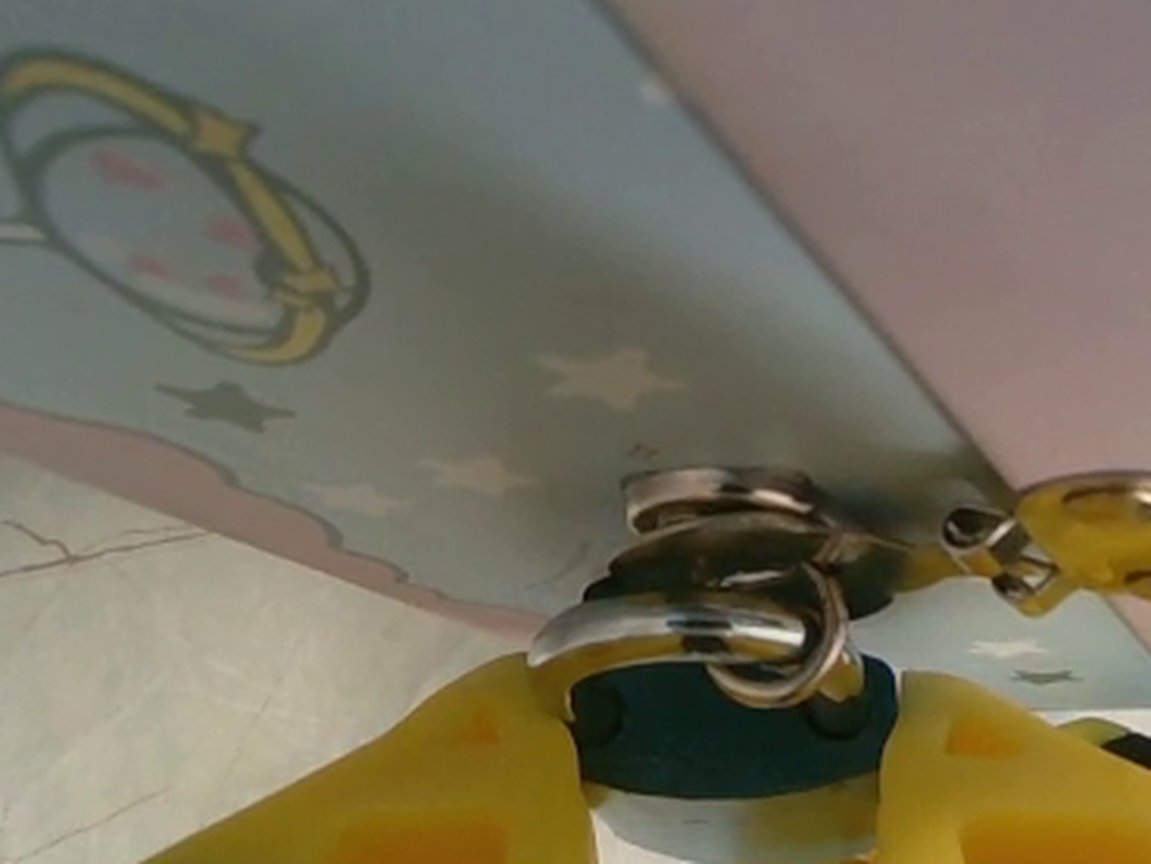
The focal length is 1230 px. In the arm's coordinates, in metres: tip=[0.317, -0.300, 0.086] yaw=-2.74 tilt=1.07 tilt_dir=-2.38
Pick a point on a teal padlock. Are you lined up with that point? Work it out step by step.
Teal padlock: at (700, 740)
Where the gripper would land if it went straight down: (179, 589)
Offset right in the picture ≈ -0.007 m (measured parallel to the ground, though from here the point appears right of the landing spot)
Offset up in the picture ≈ 0.004 m
Picture right, in the arm's axes = (cos(yaw), sin(yaw)) = (cos(-2.74), sin(-2.74)) = (-0.920, -0.391)
Picture up, in the arm's axes = (-sin(yaw), cos(yaw)) = (0.391, -0.920)
Move = offset right × picture right + offset up × picture up = -0.007 × (-0.920, -0.391) + 0.004 × (0.391, -0.920) = (0.008, -0.001) m
New position = tip + move = (0.317, -0.300) + (0.008, -0.001) = (0.325, -0.301) m
Length of the move = √(0.008² + (-0.001)²) = 0.008 m
Lined up (within 0.02 m)? 0.008 < 0.02, so yes
